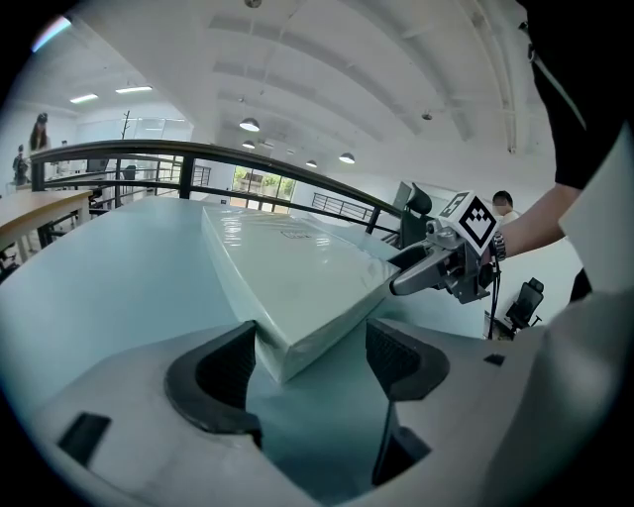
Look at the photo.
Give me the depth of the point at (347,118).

151.7 in

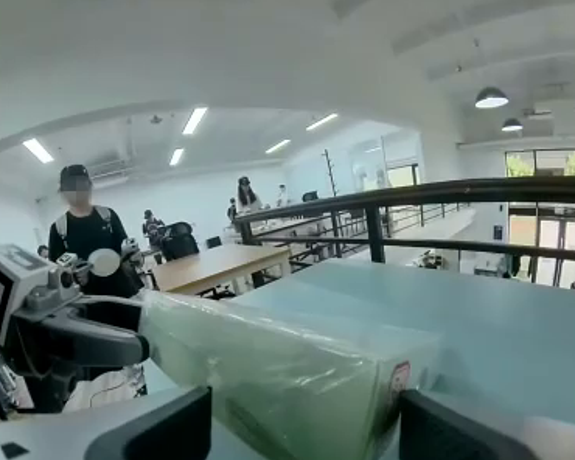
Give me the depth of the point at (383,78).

148.8 in

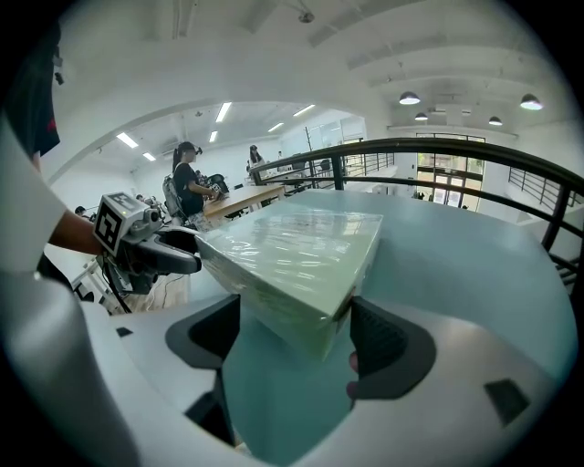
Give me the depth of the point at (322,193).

31.5 in

